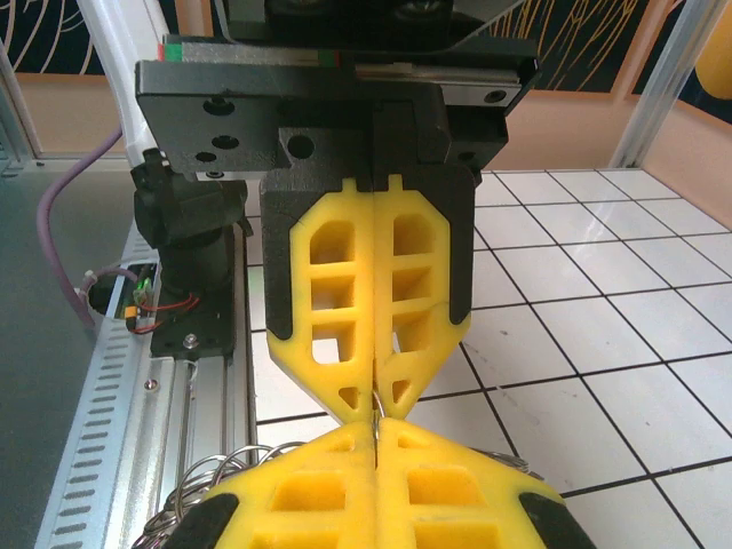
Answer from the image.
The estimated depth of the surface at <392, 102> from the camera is 10.8 cm.
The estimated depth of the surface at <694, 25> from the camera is 71.6 cm.
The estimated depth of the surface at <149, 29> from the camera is 34.1 cm.
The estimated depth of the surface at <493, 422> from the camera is 37.8 cm.
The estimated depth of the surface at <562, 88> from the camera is 75.9 cm.
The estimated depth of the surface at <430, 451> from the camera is 7.6 cm.
